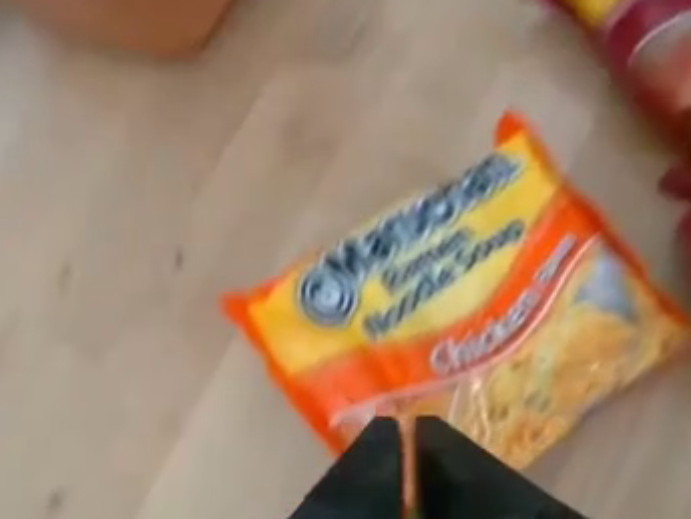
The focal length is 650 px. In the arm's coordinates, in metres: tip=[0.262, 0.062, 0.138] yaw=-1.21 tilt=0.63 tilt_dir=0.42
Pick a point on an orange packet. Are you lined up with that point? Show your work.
Orange packet: at (465, 300)
Where the gripper would land if lowered straight down: (396, 494)
Gap right in the picture ≈ 0.026 m
Gap up in the picture ≈ 0.065 m
Picture right, in the arm's axes = (cos(yaw), sin(yaw)) = (cos(-1.21), sin(-1.21)) = (0.353, -0.936)
Picture up, in the arm's axes = (-sin(yaw), cos(yaw)) = (0.936, 0.353)
Move = gap right · picture right + gap up · picture up = 0.026 · (0.353, -0.936) + 0.065 · (0.936, 0.353) = (0.070, -0.001) m
Goal = tip + move = (0.262, 0.062) + (0.070, -0.001) = (0.332, 0.061) m
Length of the move = √(0.070² + (-0.001)²) = 0.070 m
Lined up (within 0.02 m)? 0.070 ≥ 0.02, so no
